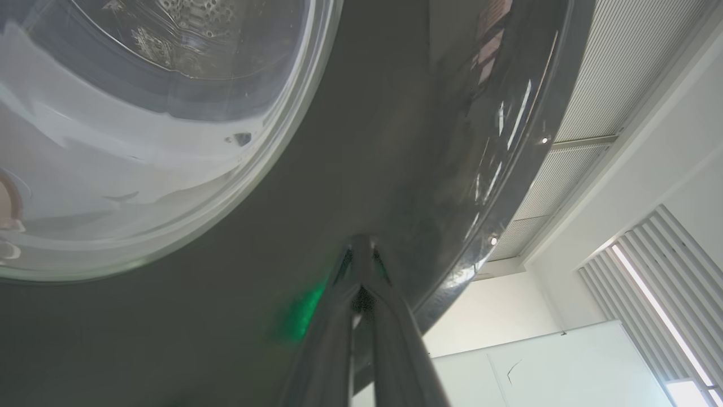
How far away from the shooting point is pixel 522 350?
3.936ft
